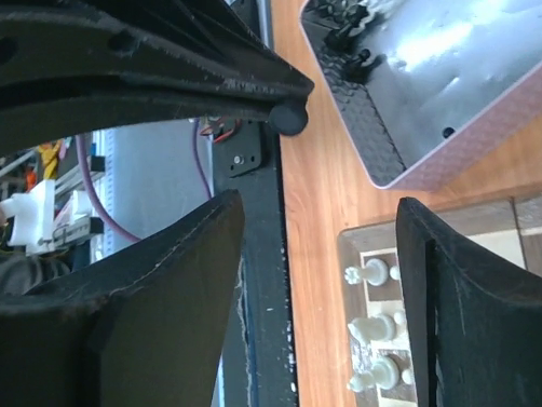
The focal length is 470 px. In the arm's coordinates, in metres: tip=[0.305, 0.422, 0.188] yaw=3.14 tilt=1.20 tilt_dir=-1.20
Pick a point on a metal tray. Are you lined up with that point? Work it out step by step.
Metal tray: at (498, 3)
Spot straight below the gripper: (512, 211)
Offset right in the image ~ -0.009 m
Offset up in the image ~ 0.132 m
Image right, in the arm's axes = (cos(yaw), sin(yaw)) = (cos(3.14), sin(3.14)) = (-1.000, 0.002)
Image up, in the arm's axes = (-sin(yaw), cos(yaw)) = (-0.002, -1.000)
Move = offset right * image right + offset up * image up = -0.009 * (-1.000, 0.002) + 0.132 * (-0.002, -1.000) = (0.009, -0.132) m
Goal = tip + move = (0.305, 0.422) + (0.009, -0.132) = (0.314, 0.290) m
Length of the move = sqrt(0.009**2 + (-0.132)**2) = 0.132 m
Lined up (within 0.02 m)? 0.132 >= 0.02, so no
